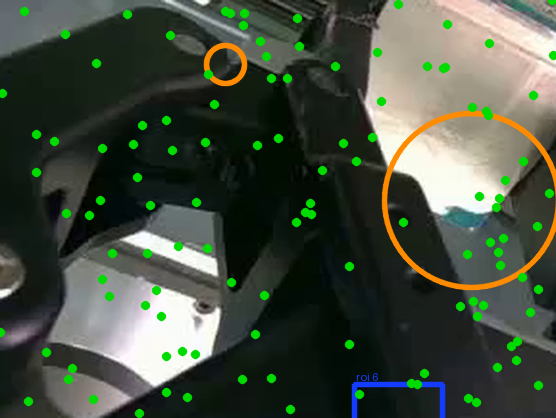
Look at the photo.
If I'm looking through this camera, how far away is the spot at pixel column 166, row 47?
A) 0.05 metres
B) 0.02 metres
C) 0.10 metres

C)

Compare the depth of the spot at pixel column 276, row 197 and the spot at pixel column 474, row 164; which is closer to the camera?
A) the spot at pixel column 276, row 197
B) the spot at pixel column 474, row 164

A)

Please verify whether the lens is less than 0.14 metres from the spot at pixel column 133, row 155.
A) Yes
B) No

A)

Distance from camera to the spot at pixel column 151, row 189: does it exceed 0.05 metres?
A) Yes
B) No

A)

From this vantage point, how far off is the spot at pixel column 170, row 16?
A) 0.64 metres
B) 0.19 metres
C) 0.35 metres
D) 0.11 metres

D)

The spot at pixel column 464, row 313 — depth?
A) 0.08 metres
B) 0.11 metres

A)

